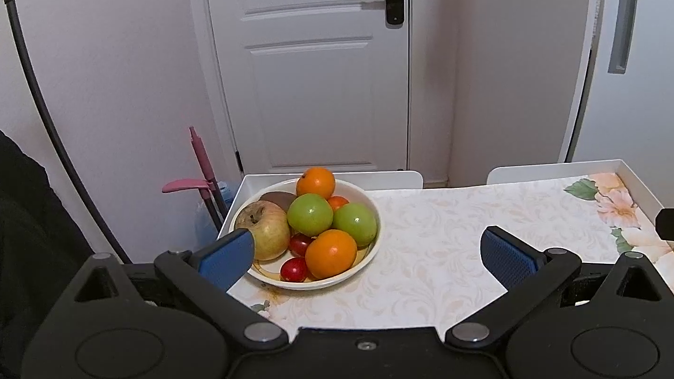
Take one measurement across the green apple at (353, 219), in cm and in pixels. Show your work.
Real size ≈ 5.7 cm
Opposite edges: (338, 208), (375, 236)
Size in the image = √((375 − 338)² + (236 − 208)²) = 46 px
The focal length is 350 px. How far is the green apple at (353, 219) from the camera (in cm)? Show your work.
Depth = focal length × real size / size in the image = 350 × 5.7 / 46 = 43.4 cm
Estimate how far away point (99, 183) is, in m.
0.681
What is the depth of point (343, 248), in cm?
37.6
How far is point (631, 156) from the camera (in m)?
0.615
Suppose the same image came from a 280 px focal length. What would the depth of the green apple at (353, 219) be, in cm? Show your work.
Depth = focal length × real size / size in the image = 280 × 5.7 / 46 = 34.7 cm
